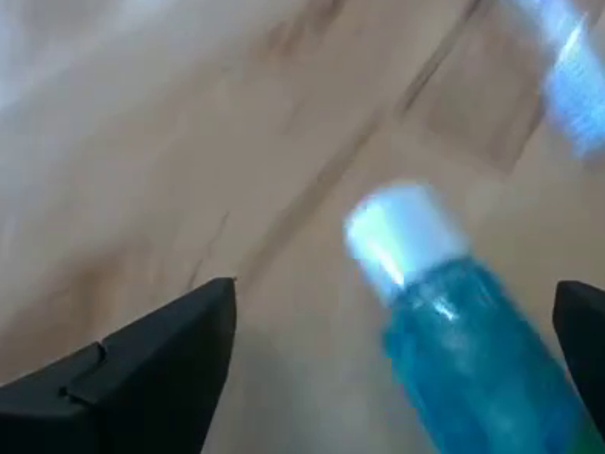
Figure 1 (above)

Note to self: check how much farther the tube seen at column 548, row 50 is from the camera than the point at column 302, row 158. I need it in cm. 3.3
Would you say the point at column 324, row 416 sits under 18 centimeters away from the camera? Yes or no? Yes
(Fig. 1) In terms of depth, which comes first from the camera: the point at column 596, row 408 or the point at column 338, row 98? point at column 596, row 408
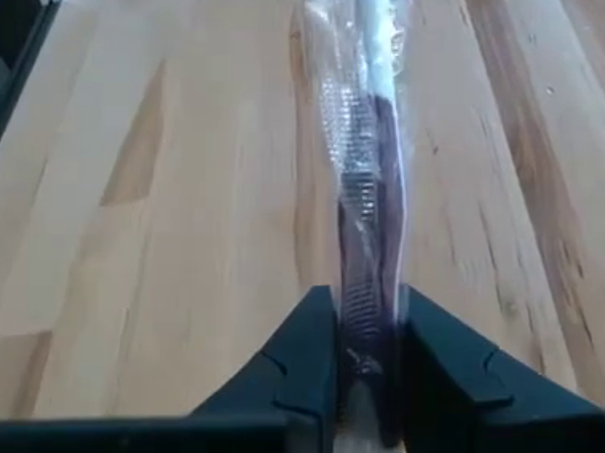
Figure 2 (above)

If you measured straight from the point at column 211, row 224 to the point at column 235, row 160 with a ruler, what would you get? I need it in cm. 3.9
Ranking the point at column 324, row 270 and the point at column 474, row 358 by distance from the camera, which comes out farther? point at column 324, row 270
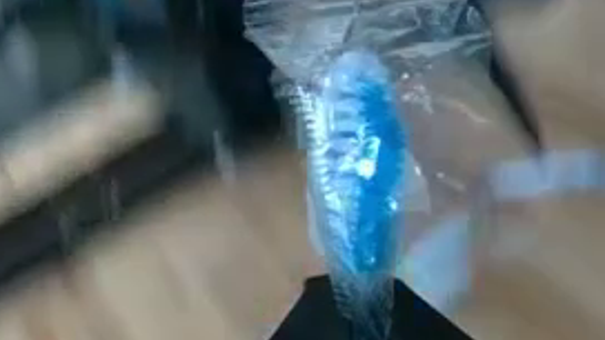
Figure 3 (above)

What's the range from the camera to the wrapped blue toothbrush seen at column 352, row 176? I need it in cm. 9.8
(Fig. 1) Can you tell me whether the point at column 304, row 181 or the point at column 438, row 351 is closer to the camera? point at column 438, row 351
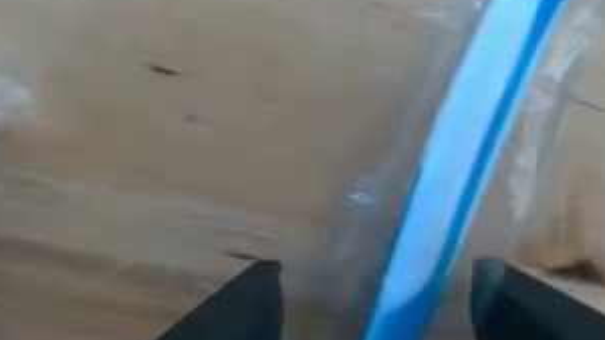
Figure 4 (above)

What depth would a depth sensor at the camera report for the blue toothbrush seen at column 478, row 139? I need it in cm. 10.1
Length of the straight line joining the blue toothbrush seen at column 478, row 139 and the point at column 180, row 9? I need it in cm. 4.9
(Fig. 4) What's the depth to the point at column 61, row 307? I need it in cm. 10.2
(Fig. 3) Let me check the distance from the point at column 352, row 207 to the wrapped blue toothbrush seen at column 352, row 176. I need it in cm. 0.4
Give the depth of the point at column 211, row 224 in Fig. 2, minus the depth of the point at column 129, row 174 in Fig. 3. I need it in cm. -31.8
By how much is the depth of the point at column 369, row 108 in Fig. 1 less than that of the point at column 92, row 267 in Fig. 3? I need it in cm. 36.2
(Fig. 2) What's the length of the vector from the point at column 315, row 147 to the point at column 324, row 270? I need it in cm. 7.0
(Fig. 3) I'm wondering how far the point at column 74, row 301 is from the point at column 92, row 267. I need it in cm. 3.0
